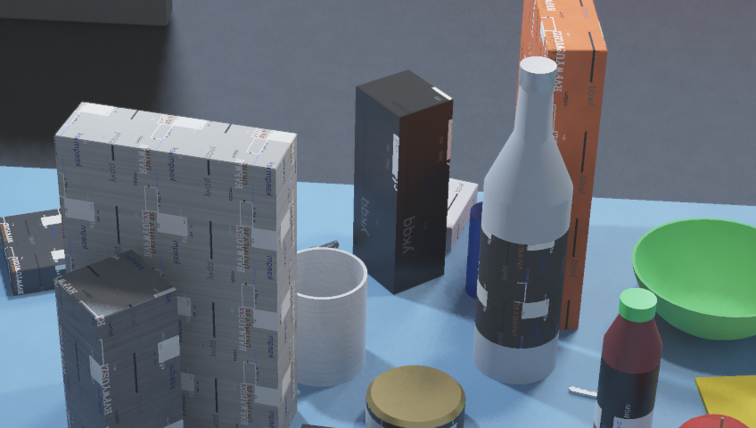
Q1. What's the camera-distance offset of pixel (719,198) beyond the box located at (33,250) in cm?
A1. 183cm

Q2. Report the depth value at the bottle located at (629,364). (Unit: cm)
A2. 143cm

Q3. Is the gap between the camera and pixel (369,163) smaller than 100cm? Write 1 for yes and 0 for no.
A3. 0

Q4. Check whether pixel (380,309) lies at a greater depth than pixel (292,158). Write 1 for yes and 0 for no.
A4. 1

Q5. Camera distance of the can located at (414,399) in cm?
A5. 148cm

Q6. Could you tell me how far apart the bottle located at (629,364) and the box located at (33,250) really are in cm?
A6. 59cm

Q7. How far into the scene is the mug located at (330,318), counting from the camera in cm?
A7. 151cm

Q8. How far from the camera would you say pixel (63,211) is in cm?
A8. 140cm

